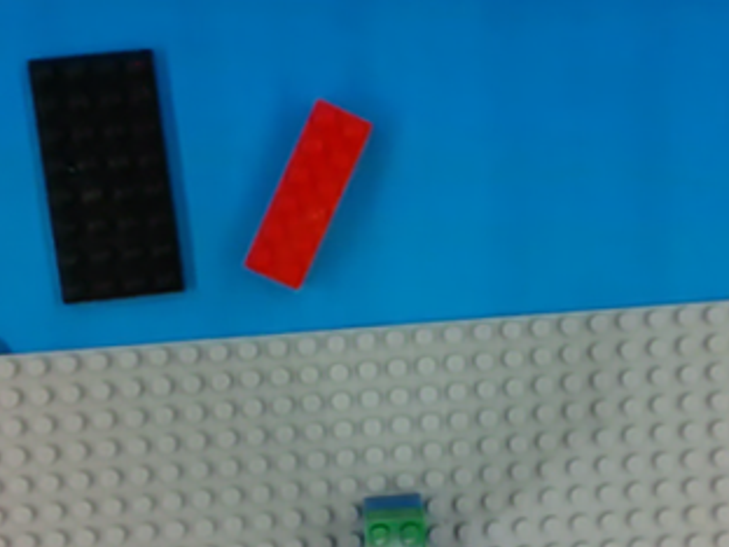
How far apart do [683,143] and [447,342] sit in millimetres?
83

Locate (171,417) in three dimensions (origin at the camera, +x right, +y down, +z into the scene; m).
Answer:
(-0.052, 0.039, 0.285)

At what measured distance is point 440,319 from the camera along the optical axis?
11.24 inches

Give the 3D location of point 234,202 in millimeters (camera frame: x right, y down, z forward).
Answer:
(-34, -19, 283)

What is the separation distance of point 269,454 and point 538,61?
0.128 meters

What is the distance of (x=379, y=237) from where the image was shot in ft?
0.930

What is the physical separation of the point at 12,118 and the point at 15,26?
0.076 ft

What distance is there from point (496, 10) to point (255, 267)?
9.3 cm

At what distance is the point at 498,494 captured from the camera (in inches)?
11.34

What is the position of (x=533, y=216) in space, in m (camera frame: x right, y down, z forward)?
(0.046, -0.015, 0.283)

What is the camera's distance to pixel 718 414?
11.26 inches

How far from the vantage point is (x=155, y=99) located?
0.913 feet

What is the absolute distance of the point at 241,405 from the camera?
0.939 feet

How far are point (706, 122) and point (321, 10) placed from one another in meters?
0.107

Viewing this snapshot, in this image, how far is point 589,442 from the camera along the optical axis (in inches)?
11.30

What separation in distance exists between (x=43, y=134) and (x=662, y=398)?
179mm

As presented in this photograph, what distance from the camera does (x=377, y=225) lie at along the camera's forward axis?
0.283 m

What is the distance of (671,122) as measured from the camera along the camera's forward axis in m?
0.281
